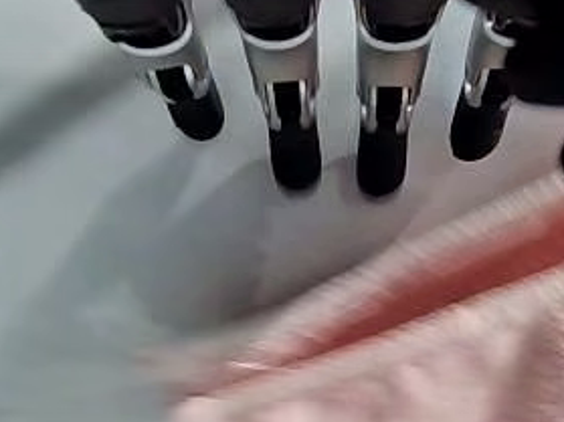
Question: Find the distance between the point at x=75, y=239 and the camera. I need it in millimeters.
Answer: 209 mm

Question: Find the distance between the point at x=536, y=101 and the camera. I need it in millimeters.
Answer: 68 mm

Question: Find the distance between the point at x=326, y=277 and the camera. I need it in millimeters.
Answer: 206 mm

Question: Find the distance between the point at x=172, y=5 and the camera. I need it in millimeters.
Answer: 105 mm

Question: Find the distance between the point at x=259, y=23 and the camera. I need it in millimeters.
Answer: 109 mm

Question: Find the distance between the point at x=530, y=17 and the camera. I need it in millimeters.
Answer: 64 mm

